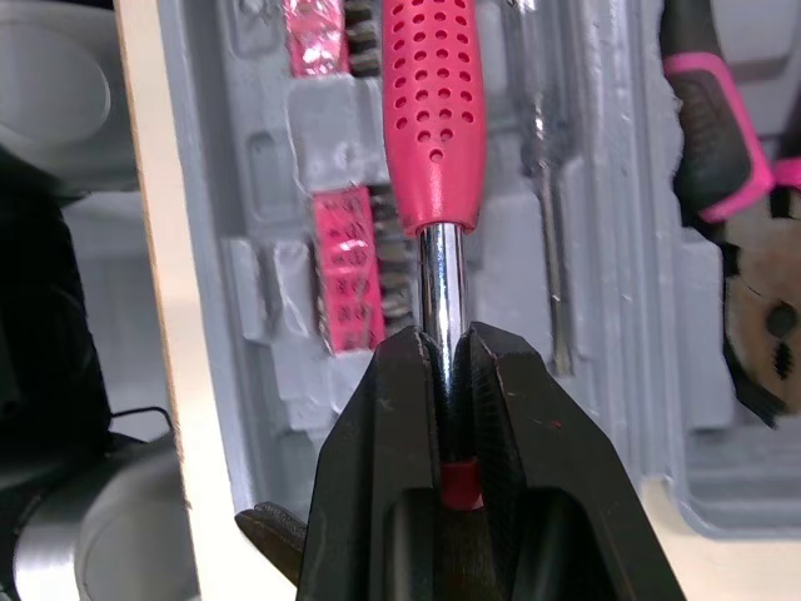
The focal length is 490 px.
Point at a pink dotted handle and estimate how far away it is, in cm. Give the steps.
Pixel: (434, 122)
Edge pixels: (384, 118), (484, 113)
Span in the image = sqrt((484 - 384)^2 + (118 - 113)^2) = 100 px
Actual span: about 2.2 cm
Distance from the camera = focal length * actual span / span in the image = 490 * 2.2 / 100 = 10.8 cm
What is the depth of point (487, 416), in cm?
7.3
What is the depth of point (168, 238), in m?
0.159
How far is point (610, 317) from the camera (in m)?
0.131
